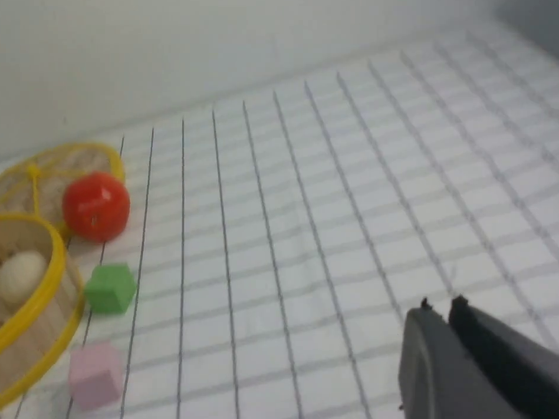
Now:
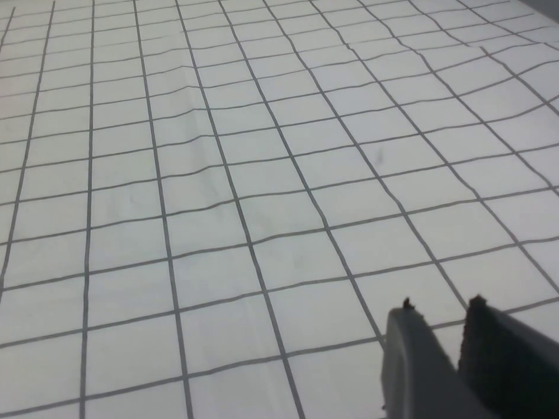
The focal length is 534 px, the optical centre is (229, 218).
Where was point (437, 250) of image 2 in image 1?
hidden
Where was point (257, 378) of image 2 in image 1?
out of view
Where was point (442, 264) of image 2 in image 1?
hidden
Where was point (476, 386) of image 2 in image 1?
on the gripper
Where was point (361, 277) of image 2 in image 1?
hidden
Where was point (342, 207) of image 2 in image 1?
hidden
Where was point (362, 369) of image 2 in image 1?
out of view
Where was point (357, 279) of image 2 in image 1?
hidden
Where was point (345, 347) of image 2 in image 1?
out of view
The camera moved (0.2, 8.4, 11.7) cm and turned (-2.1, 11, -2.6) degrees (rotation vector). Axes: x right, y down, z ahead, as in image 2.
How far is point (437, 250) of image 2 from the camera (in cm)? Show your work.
In image 1: hidden, so can't triangulate
Depth by eye: about 29.8 cm
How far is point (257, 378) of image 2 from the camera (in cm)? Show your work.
In image 1: out of view, so can't triangulate
Depth by eye: about 24.9 cm
